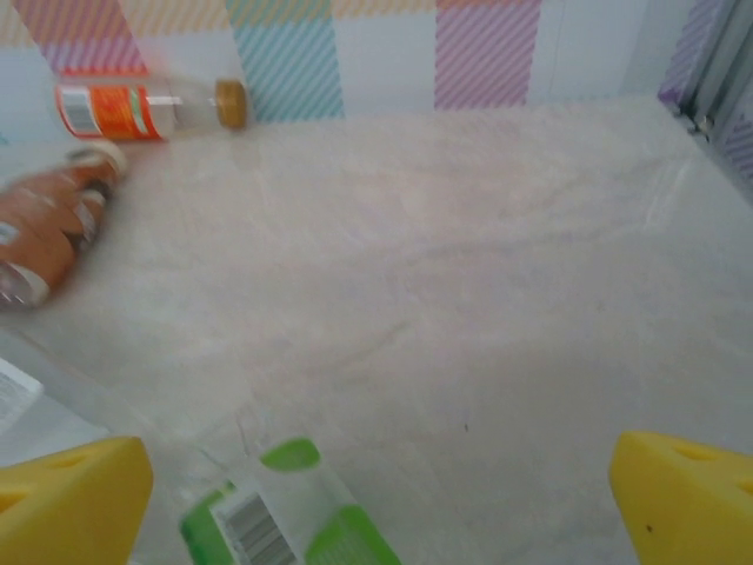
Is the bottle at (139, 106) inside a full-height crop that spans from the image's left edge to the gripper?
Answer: yes
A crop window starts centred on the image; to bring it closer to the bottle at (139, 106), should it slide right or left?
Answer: left
